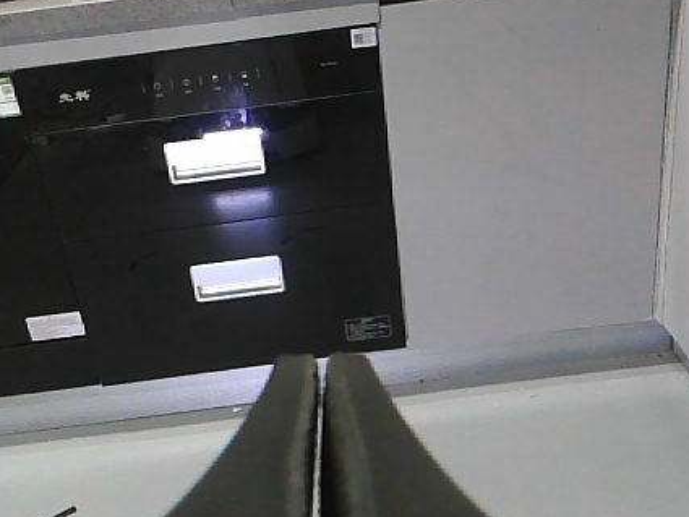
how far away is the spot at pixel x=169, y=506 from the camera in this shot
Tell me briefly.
Roughly 141 centimeters from the viewpoint.
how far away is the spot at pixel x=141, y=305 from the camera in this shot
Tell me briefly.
Roughly 148 centimeters from the viewpoint.
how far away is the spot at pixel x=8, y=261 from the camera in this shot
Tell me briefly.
Roughly 142 centimeters from the viewpoint.
